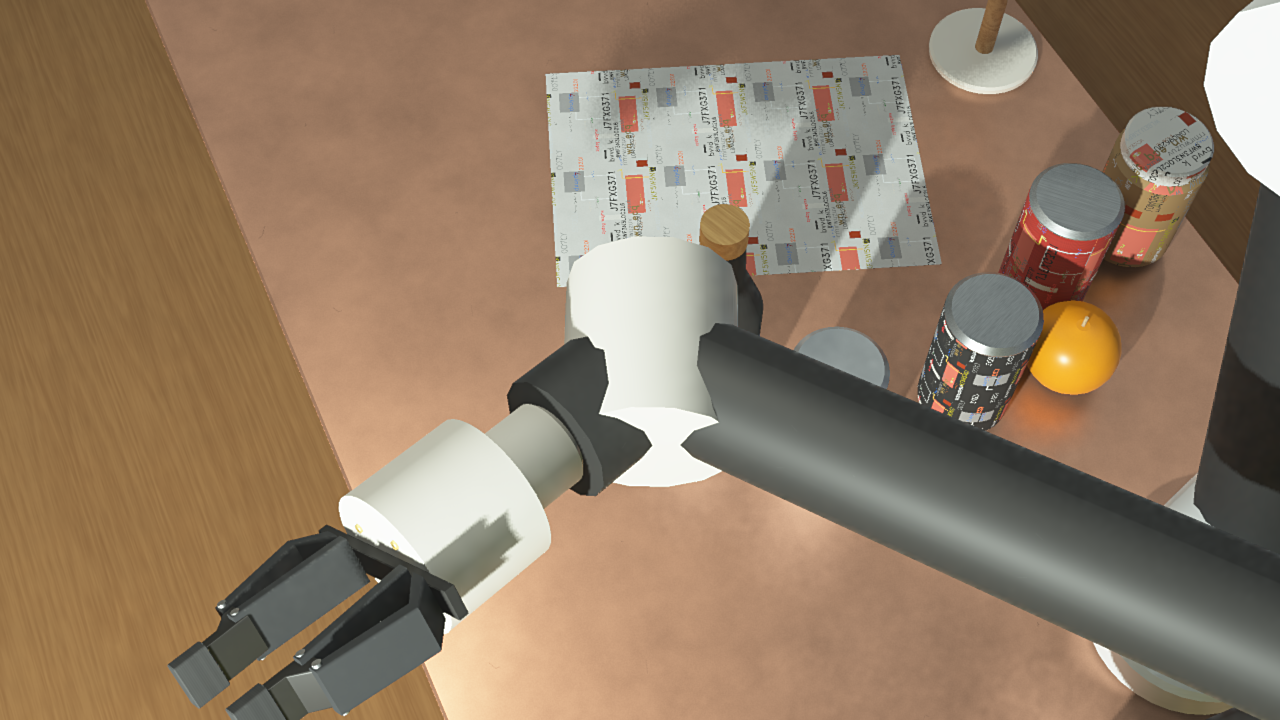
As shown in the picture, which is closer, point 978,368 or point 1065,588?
point 1065,588

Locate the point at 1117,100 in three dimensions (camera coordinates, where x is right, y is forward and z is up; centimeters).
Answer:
(68.0, 218.7, 36.9)

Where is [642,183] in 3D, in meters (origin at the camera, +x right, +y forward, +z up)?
(0.002, 1.223, 0.140)

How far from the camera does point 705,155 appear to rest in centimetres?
123.7

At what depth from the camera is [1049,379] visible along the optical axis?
109.9 centimetres

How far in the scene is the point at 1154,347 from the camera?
1.15 meters

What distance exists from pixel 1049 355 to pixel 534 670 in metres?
0.42

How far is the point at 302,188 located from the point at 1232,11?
1598mm

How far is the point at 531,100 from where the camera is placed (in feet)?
4.15

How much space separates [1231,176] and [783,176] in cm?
114.2

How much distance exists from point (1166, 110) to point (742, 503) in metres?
0.42

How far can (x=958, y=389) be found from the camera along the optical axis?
105.9 cm

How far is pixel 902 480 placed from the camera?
71.6 centimetres

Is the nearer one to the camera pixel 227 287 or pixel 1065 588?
pixel 1065 588

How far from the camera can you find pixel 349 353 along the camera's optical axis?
114.5cm

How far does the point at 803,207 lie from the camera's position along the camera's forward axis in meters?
1.21

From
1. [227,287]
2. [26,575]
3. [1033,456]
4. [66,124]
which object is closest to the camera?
[1033,456]
